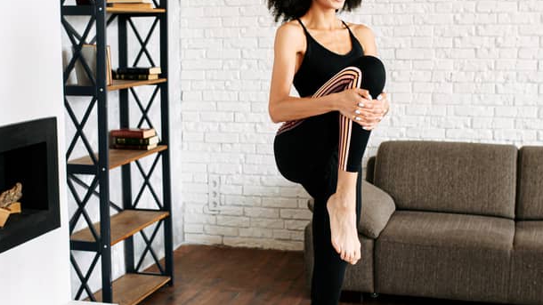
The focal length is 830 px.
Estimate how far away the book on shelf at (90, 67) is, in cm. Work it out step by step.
Opposite edges: (90, 43), (90, 86)
Physical size ≈ 19.2 cm
Size in pixels = 86 − 43 = 43 px
Distance from the camera = focal length × physical size ÷ size in pixels = 830 × 19.2 ÷ 43 = 370.6 cm
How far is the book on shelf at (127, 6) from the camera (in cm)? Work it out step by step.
Opposite edges: (106, 6), (154, 7)
Physical size ≈ 23.0 cm
Size in pixels = √((154 − 106)² + (7 − 6)²) = 48 px
Distance from the camera = focal length × physical size ÷ size in pixels = 830 × 23.0 ÷ 48 = 397.7 cm
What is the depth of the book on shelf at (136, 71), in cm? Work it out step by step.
Opposite edges: (116, 70), (161, 70)
Physical size ≈ 22.1 cm
Size in pixels = 161 − 116 = 45 px
Distance from the camera = focal length × physical size ÷ size in pixels = 830 × 22.1 ÷ 45 = 407.6 cm
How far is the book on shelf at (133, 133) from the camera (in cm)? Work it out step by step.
Opposite edges: (109, 134), (156, 133)
Physical size ≈ 24.0 cm
Size in pixels = √((156 − 109)² + (134 − 133)²) = 47 px
Distance from the camera = focal length × physical size ÷ size in pixels = 830 × 24.0 ÷ 47 = 423.8 cm
